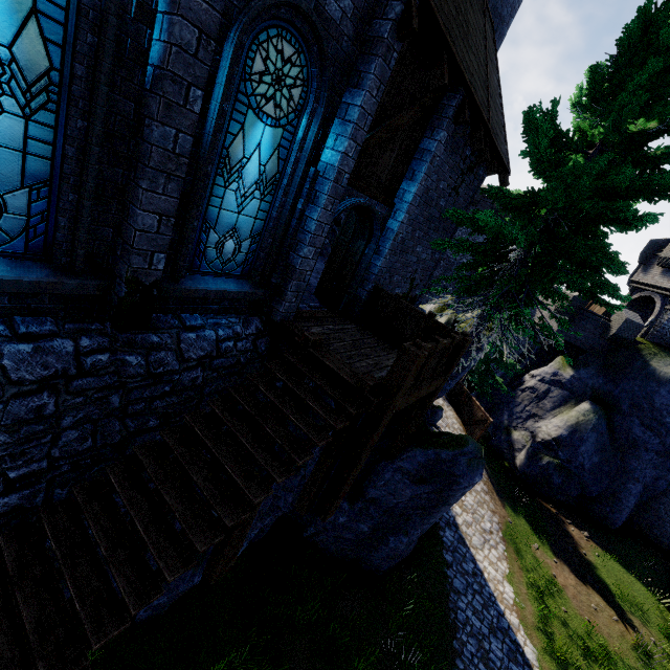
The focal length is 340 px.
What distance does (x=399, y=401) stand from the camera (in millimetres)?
5828

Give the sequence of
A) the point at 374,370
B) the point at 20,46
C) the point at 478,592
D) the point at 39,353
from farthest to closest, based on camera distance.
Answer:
the point at 478,592 → the point at 374,370 → the point at 39,353 → the point at 20,46

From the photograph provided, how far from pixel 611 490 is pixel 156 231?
27267 millimetres

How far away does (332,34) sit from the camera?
497 centimetres

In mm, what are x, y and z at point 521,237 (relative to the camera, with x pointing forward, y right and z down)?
(7742, 4319, -2262)

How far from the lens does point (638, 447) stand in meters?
20.5

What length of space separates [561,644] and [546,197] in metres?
15.6

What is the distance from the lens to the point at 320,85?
17.3ft

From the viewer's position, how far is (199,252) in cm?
536

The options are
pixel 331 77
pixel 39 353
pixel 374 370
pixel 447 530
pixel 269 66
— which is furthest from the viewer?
pixel 447 530

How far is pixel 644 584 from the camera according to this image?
1686 cm

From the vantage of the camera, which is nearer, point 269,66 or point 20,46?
point 20,46

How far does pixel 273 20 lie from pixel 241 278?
373 centimetres

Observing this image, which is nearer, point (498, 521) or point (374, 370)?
point (374, 370)

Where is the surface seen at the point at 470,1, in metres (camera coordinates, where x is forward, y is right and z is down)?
(7.75, 3.14, -7.71)

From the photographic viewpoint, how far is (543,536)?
17.3 meters

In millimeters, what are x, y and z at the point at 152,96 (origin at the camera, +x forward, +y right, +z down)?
(3631, -1980, -2581)

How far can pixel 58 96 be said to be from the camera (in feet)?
10.9

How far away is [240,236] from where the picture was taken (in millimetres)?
5754

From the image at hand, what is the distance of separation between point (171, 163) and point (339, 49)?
133 inches

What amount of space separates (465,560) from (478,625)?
2403mm

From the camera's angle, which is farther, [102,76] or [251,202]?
[251,202]

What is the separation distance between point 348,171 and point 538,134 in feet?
19.1
